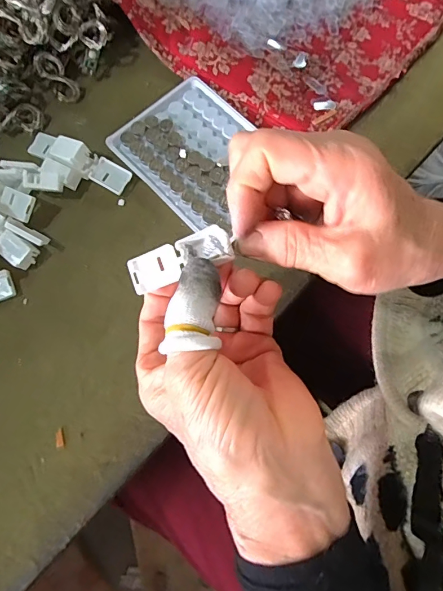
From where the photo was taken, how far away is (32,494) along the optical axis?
0.252 m

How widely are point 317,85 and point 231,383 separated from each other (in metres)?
0.269

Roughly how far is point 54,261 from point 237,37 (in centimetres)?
23.9

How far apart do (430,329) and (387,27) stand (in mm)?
258

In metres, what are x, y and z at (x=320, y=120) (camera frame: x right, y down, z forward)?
(0.076, -0.135, 0.318)

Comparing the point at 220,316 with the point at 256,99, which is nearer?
the point at 220,316

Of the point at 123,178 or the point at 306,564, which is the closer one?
the point at 306,564

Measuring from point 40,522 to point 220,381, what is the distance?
0.539 ft

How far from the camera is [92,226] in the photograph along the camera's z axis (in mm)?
306

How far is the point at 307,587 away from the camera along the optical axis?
174mm

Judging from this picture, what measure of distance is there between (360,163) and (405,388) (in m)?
0.180

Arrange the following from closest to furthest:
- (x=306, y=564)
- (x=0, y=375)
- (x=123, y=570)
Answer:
(x=306, y=564) → (x=0, y=375) → (x=123, y=570)

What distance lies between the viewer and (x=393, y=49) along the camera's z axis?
339 millimetres

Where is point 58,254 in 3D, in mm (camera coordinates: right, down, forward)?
(-119, -30, 301)

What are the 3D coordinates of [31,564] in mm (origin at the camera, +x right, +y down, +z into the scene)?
(-111, 157, 240)

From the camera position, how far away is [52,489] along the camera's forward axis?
25.3cm

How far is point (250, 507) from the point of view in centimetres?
17.2

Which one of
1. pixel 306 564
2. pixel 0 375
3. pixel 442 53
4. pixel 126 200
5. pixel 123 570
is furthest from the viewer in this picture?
pixel 123 570

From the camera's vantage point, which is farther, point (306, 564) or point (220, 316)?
point (220, 316)

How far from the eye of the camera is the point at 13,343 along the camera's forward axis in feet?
0.922

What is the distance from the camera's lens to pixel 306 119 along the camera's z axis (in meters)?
0.319

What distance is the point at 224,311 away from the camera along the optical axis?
0.768 ft

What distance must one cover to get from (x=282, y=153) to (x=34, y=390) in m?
0.216
